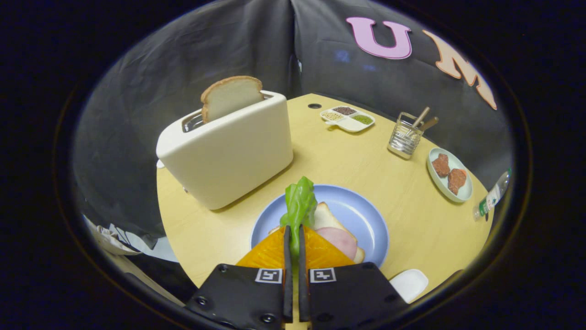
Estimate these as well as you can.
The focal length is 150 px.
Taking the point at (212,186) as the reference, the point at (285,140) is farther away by 2.1 inches.
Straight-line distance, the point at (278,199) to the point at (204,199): 4.9 inches.
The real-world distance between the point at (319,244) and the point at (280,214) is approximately 5.3 inches.
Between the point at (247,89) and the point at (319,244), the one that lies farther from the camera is the point at (247,89).
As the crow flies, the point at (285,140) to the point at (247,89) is 4.7 inches.
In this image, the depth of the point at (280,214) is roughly 9.1 inches.
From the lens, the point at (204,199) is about 8.3 inches away.
